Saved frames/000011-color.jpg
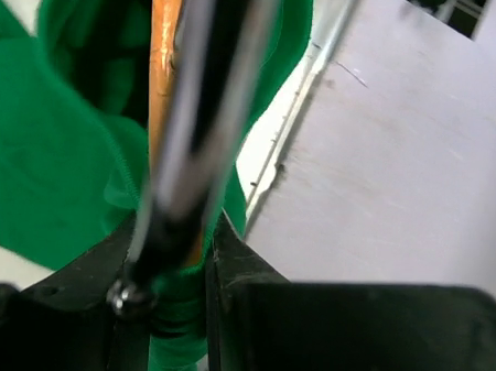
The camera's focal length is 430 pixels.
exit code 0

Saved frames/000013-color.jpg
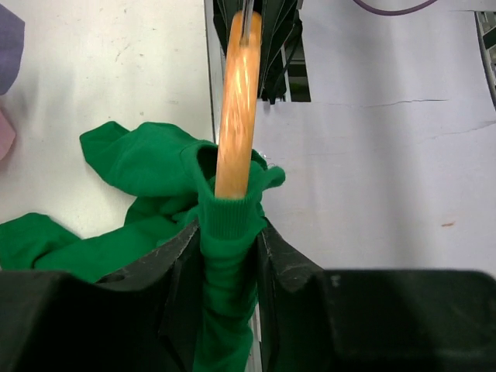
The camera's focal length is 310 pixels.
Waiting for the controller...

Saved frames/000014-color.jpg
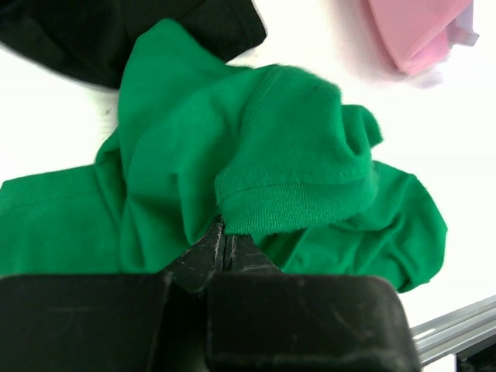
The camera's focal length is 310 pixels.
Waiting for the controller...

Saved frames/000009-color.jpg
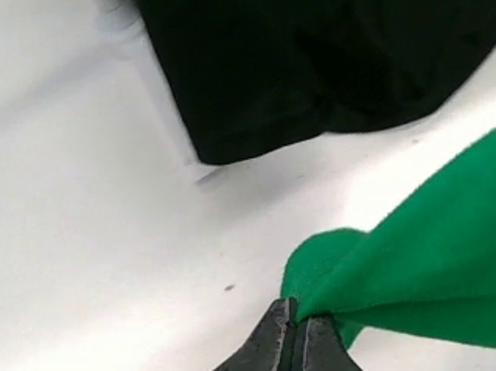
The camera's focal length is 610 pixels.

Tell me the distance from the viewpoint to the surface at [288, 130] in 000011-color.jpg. Approx. 16.2 inches
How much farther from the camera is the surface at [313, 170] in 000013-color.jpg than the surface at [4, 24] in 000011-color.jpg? 6.1 inches
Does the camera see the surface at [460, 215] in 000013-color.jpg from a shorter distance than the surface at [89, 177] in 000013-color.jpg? No
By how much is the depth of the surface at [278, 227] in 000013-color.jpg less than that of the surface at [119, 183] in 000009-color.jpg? 3.7 inches
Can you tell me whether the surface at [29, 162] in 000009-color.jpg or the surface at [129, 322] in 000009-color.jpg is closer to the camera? The surface at [129, 322] in 000009-color.jpg
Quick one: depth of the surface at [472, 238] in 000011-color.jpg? Approx. 18.1 inches
